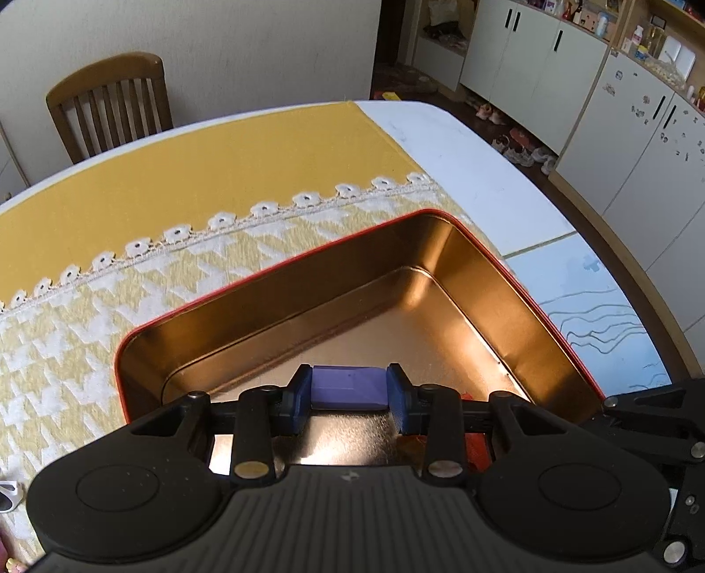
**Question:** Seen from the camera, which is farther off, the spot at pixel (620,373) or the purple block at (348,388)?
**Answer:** spot at pixel (620,373)

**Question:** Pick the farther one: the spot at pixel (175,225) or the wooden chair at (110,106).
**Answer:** wooden chair at (110,106)

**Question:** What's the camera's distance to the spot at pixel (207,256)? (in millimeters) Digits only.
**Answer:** 221

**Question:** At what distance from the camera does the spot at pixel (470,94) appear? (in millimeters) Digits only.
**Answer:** 2055

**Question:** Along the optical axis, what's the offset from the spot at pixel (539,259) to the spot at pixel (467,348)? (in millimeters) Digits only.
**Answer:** -63

